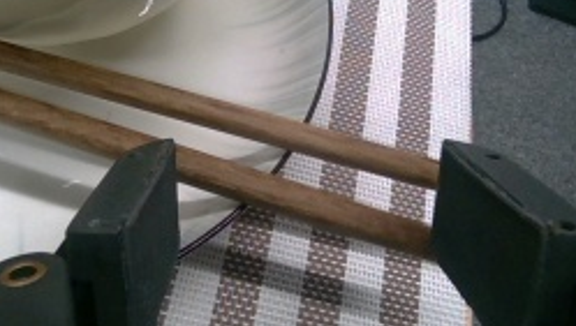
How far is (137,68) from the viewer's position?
5.60 inches

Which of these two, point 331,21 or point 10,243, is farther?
point 331,21

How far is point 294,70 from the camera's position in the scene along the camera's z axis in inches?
5.40

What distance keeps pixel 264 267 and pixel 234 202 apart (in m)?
0.041

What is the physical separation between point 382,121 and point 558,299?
9.9 cm

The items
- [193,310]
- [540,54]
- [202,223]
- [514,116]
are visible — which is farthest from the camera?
[540,54]

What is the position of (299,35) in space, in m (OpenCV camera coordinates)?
(0.003, -0.036, 0.142)

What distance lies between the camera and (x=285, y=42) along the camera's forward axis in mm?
145

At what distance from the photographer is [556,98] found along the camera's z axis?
97.7 cm

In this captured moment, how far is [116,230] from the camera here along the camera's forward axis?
0.063 meters

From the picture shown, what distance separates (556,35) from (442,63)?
102.0 cm

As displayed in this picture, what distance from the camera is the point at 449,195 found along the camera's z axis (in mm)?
91

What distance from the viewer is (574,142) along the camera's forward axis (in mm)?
944

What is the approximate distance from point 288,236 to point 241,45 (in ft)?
0.193

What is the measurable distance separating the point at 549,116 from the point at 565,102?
57 mm

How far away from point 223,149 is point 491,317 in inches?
3.07

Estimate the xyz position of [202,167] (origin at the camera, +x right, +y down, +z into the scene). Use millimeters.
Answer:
(-18, 1, 104)

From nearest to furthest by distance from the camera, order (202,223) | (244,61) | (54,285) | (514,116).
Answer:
(54,285), (202,223), (244,61), (514,116)

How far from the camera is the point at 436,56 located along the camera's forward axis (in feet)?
0.592

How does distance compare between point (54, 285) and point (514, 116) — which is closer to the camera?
point (54, 285)

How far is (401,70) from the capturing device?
174 mm

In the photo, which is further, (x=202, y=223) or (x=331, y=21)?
(x=331, y=21)

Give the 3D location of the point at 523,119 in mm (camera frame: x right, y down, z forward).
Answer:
(430, -81, 937)
